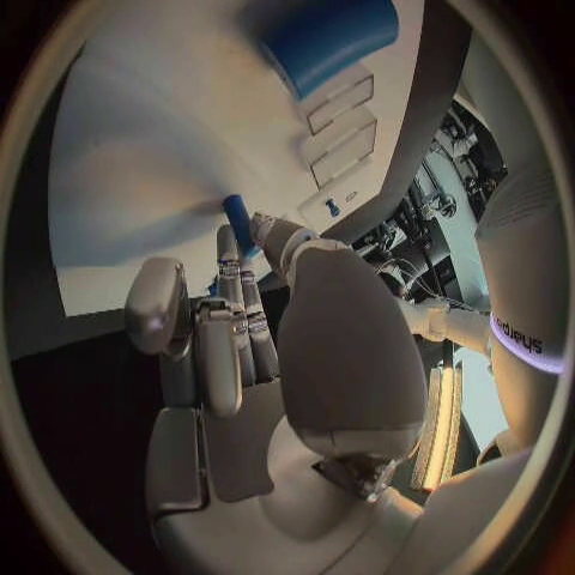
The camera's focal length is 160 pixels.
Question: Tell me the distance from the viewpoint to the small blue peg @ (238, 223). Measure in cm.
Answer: I'd say 11.7 cm.

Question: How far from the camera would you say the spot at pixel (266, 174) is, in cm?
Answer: Maybe 12.9 cm.

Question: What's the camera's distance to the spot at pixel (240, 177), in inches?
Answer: The depth is 4.6 in.

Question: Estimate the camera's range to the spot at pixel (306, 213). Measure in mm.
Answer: I'd estimate 226 mm.

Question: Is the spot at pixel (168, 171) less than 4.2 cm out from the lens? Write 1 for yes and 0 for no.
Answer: 0

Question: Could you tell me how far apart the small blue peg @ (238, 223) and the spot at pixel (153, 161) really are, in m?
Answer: 0.069 m or so.

